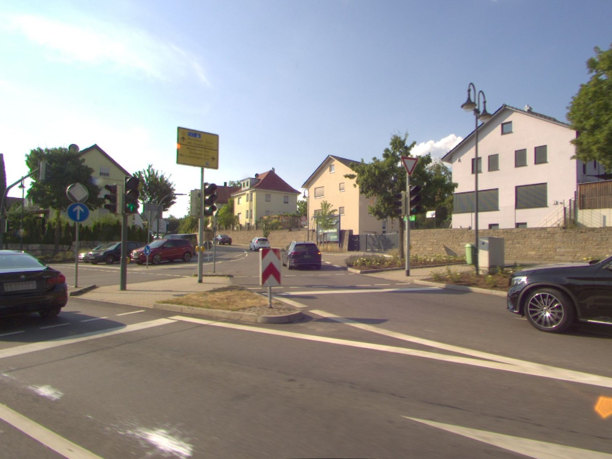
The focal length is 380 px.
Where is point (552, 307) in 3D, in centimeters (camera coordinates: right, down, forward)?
(403, 122, 587)

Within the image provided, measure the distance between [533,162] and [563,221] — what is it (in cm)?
550

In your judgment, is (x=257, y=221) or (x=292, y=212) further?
(x=257, y=221)

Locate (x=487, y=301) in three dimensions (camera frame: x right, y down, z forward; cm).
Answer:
(443, 170, 886)

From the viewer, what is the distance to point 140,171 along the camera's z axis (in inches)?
1771

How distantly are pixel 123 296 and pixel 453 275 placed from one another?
36.2 feet

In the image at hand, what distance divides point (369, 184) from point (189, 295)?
38.9 feet

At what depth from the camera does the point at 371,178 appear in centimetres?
1921

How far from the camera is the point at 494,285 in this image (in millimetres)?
10265

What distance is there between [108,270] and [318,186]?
32.1m

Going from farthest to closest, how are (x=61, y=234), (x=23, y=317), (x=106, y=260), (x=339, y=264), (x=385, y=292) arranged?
(x=61, y=234) → (x=106, y=260) → (x=339, y=264) → (x=385, y=292) → (x=23, y=317)

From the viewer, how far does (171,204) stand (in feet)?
152

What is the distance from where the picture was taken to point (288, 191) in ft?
221

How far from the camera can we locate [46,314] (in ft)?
27.0

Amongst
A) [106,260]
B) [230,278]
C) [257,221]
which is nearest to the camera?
[230,278]

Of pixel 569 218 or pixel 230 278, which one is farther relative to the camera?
pixel 569 218

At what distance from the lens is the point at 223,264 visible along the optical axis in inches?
952

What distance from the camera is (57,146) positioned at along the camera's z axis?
35.8 m

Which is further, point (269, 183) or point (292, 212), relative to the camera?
point (269, 183)

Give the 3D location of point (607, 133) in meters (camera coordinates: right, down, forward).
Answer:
(7.89, -2.42, 9.41)

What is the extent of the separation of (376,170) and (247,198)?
48.3 metres

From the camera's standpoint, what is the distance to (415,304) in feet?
28.6

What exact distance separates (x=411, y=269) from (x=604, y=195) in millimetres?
16535
